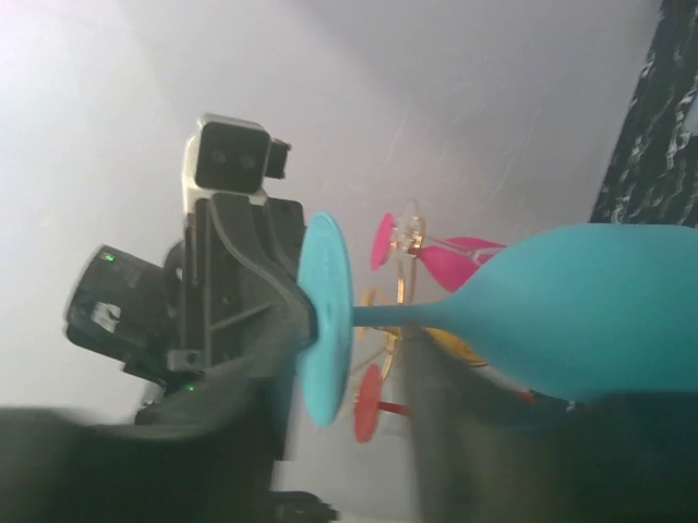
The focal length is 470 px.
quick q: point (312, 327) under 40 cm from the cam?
Yep.
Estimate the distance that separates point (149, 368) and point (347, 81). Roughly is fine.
Roughly 54 cm.
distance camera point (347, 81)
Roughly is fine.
Roughly 72 cm.
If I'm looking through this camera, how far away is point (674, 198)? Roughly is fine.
Roughly 58 cm.
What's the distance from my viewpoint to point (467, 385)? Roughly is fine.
Roughly 9 cm.
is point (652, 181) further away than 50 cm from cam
Yep.
